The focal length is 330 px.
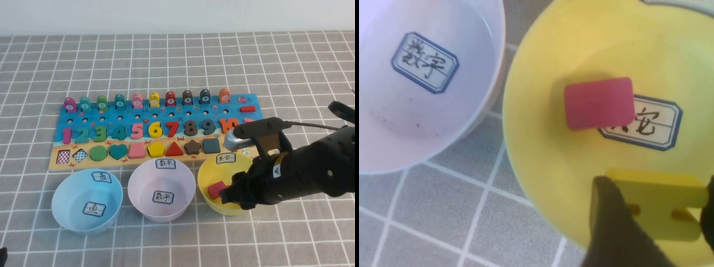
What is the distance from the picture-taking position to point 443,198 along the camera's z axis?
0.189m

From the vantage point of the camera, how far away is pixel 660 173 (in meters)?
0.125

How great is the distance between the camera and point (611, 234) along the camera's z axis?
7.7 centimetres

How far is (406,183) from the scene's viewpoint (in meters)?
0.194

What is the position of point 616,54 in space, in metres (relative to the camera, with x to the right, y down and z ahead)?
(0.044, -0.043, 0.176)

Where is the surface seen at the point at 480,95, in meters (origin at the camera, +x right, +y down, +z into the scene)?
(-0.029, -0.024, 0.189)

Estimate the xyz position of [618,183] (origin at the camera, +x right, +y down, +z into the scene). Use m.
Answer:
(0.030, 0.016, 0.116)

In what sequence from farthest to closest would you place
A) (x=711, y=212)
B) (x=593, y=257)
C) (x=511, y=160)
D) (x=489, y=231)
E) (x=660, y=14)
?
1. (x=489, y=231)
2. (x=660, y=14)
3. (x=511, y=160)
4. (x=711, y=212)
5. (x=593, y=257)

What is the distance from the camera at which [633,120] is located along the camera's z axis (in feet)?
0.536

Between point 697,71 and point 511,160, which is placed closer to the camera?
point 511,160

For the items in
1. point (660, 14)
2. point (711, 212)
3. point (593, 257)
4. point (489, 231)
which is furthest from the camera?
point (489, 231)

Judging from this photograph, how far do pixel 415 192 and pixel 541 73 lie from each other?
0.100m

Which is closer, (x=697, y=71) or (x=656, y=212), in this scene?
(x=656, y=212)

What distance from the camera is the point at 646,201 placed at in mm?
118

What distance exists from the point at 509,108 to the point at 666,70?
8.7 centimetres

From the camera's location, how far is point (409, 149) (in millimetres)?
181

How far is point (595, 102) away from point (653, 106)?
0.102 feet

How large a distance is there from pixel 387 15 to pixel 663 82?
0.535 feet

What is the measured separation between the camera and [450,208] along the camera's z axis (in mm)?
188

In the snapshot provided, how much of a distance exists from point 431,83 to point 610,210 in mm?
140

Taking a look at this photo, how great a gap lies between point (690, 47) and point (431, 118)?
14.2 cm

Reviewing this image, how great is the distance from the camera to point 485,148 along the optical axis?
0.613ft

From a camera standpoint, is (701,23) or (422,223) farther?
(422,223)
